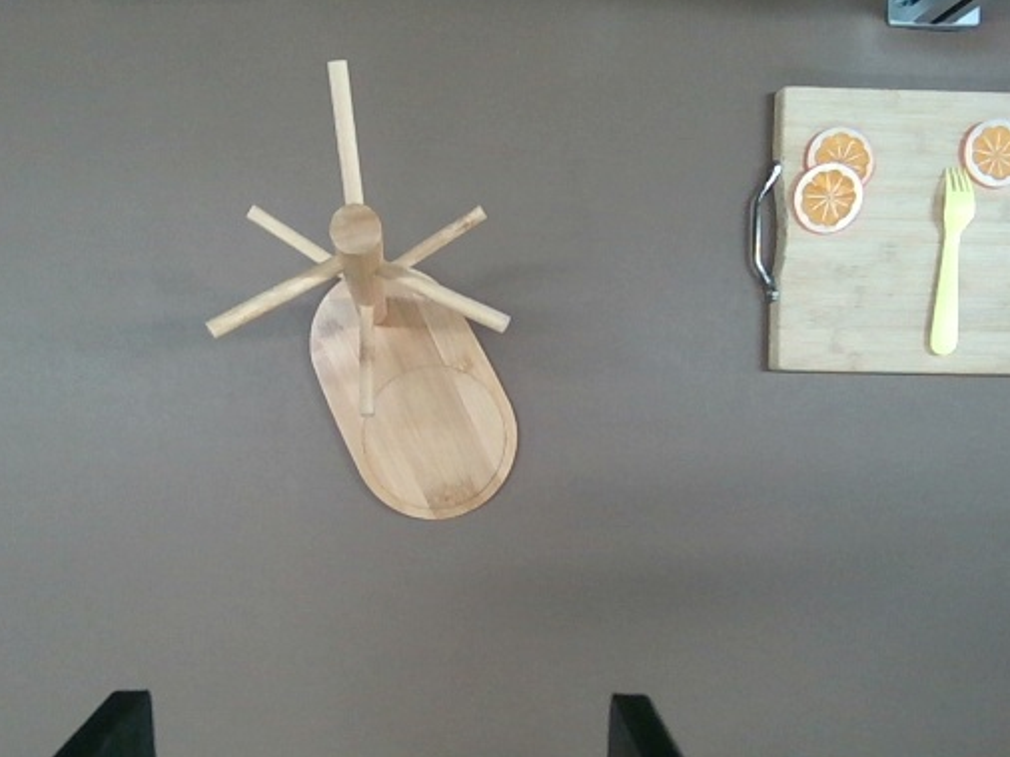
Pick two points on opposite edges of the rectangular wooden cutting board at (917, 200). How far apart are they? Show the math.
Actual size ≈ 23.7 cm
Opposite edges: (914, 372), (920, 93)
Apparent size = sqrt((920 - 914)^2 + (372 - 93)^2) = 279 px
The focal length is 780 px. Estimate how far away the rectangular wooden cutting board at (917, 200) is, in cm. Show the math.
Distance = focal length * actual size / apparent size = 780 * 23.7 / 279 = 66.3 cm
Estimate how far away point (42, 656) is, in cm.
64.5
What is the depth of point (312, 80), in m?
0.640
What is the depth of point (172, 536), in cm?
64.7
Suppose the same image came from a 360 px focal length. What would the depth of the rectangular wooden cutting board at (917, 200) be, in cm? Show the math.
Distance = focal length * actual size / apparent size = 360 * 23.7 / 279 = 30.6 cm
